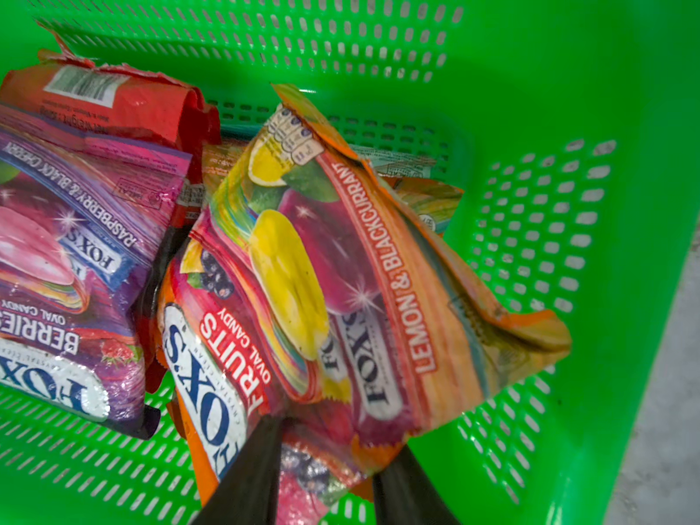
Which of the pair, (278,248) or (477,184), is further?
(477,184)

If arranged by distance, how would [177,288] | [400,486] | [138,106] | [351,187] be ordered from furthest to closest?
[138,106]
[177,288]
[351,187]
[400,486]

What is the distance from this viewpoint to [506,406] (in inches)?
5.24

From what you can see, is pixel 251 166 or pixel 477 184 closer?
pixel 251 166

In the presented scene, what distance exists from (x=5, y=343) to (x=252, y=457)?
17.3 centimetres

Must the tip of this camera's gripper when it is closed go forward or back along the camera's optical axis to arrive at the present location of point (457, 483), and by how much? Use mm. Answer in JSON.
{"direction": "forward", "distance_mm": 55}

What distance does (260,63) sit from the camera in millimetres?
167

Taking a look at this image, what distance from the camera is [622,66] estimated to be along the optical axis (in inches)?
3.90

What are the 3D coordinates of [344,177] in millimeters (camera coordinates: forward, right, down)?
(93, -2, -25)

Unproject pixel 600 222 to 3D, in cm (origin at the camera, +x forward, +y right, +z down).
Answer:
(10.6, 8.3, -1.3)

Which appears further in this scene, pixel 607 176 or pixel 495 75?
pixel 495 75

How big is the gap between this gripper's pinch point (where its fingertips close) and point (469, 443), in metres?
0.095

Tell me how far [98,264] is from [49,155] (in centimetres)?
5.4

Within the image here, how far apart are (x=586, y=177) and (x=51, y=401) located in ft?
0.884

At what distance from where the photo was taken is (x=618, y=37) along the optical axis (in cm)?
9.8

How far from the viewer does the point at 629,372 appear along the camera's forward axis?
97 millimetres

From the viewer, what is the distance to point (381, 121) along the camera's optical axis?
0.598 ft

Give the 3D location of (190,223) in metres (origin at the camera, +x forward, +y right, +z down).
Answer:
(0.149, -0.085, -0.019)

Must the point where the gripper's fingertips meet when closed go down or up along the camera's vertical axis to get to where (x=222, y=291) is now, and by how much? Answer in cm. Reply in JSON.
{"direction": "up", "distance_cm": 4.0}

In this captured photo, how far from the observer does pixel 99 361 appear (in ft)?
0.457

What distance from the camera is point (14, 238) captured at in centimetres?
12.5

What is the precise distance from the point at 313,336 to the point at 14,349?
17.6cm

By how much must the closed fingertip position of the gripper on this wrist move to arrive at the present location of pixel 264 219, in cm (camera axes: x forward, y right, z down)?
(0.4, -2.2, -6.4)

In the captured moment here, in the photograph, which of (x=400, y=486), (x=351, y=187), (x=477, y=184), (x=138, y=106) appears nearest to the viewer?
(x=400, y=486)

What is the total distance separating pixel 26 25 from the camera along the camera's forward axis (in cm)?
15.7

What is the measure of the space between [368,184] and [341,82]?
111 millimetres

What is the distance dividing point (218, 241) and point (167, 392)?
0.132 m
